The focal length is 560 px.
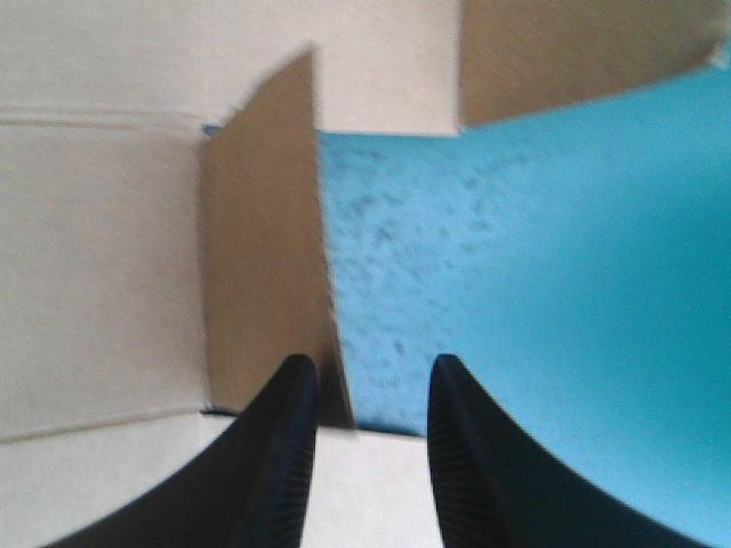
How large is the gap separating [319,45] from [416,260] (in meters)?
0.094

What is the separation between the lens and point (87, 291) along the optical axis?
0.601 feet

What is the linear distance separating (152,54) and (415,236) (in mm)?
120

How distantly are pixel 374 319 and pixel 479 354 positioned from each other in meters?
0.055

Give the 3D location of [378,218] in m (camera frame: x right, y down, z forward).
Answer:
(0.006, -0.012, 0.229)

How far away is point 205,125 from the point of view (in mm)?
199

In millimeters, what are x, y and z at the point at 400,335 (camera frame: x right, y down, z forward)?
(15, 36, 235)

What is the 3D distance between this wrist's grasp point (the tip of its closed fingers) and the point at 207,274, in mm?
97

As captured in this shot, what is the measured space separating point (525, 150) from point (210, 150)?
0.475 feet

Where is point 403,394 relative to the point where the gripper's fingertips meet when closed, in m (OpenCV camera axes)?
(0.015, 0.029, 0.114)

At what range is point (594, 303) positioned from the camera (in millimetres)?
279

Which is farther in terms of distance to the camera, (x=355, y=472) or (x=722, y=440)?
(x=722, y=440)

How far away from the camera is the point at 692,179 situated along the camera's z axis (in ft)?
1.007

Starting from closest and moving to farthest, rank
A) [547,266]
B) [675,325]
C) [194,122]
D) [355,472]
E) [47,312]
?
[47,312] → [194,122] → [355,472] → [547,266] → [675,325]

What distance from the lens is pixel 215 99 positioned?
7.90 inches

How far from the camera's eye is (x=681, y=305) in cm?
30.5

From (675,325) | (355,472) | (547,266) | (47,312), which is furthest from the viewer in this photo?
(675,325)

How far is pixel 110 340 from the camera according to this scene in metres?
0.183

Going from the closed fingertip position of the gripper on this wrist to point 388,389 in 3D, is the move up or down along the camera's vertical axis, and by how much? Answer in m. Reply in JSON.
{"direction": "down", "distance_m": 0.027}

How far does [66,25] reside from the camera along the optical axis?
18.1 centimetres

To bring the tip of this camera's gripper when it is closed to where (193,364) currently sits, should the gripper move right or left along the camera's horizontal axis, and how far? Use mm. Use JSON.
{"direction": "left", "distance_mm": 61}

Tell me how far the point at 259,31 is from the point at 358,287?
0.103 meters

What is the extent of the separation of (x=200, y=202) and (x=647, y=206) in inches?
8.83

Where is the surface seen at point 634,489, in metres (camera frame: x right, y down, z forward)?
(0.139, 0.124, 0.293)

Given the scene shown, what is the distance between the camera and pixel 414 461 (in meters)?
0.238

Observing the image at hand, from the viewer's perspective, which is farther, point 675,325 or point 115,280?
point 675,325

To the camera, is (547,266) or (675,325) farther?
(675,325)
